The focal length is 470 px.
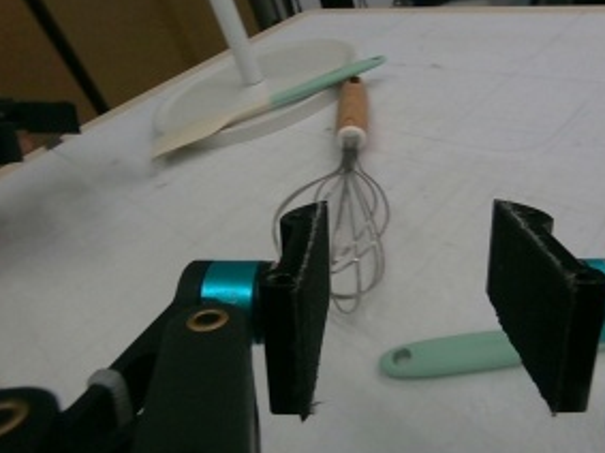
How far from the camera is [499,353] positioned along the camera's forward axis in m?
0.162

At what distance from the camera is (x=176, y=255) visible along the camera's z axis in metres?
0.293

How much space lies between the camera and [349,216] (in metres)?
0.265

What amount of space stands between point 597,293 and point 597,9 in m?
0.434

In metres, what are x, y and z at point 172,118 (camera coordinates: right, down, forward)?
(-0.120, -0.102, 0.457)

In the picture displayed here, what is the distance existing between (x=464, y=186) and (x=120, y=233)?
23.3 centimetres

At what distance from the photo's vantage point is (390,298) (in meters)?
0.208

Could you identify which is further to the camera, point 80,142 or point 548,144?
point 80,142

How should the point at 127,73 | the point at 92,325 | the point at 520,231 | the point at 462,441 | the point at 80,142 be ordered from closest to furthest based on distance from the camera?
the point at 520,231 < the point at 462,441 < the point at 92,325 < the point at 80,142 < the point at 127,73

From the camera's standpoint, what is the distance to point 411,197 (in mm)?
260

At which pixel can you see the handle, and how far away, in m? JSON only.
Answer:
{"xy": [456, 351], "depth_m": 0.168}

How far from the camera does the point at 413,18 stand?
51.3 centimetres

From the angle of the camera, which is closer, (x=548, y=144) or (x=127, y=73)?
(x=548, y=144)

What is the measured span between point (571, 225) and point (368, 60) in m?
0.242

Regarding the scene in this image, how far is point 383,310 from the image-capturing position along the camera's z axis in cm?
20.4

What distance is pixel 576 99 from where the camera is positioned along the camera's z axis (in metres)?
0.282

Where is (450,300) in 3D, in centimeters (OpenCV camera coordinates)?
(6.4, 3.2, 19.6)

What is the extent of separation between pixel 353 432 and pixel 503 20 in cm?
41.9
